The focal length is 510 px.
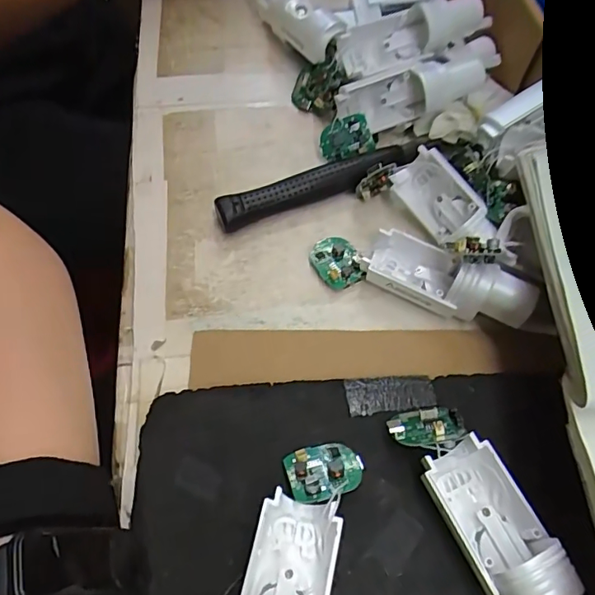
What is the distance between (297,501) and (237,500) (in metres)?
0.029

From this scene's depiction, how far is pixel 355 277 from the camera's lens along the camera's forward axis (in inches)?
12.12

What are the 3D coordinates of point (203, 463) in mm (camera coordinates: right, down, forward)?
(-45, 79, 246)

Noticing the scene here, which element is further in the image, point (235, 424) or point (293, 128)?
point (293, 128)

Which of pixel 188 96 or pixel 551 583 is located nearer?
pixel 551 583

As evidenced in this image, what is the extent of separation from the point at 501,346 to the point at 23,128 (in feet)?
1.382

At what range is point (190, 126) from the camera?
0.366 meters

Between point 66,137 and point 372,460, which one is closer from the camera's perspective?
point 372,460

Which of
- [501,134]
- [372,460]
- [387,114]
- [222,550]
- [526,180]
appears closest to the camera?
[222,550]

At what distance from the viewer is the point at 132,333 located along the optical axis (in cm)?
29.0

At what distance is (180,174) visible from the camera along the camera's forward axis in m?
0.342

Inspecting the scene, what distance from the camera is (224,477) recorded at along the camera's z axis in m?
0.244

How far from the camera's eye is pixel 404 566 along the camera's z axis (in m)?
0.229

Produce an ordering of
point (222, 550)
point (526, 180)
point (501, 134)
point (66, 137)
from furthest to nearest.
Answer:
point (66, 137) > point (501, 134) > point (526, 180) > point (222, 550)

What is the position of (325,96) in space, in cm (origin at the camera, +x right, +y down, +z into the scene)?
(1.9, -14.1, 36.0)

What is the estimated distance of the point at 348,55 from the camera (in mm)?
353

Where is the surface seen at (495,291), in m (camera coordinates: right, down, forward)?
(0.103, -0.003, 0.267)

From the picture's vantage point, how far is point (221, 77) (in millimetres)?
387

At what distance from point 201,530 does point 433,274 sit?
18.2 centimetres

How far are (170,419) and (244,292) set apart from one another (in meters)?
0.087

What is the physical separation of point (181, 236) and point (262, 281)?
2.35 inches

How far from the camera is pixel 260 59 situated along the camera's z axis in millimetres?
400

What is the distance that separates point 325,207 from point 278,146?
0.207 feet
